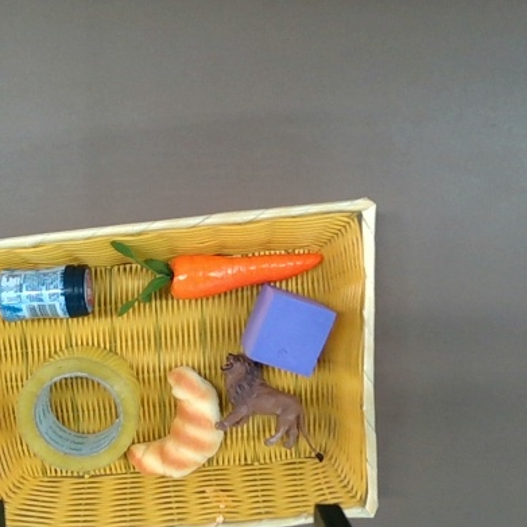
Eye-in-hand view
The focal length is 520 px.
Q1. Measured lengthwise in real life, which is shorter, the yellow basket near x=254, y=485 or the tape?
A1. tape

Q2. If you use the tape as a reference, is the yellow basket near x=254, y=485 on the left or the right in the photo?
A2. right

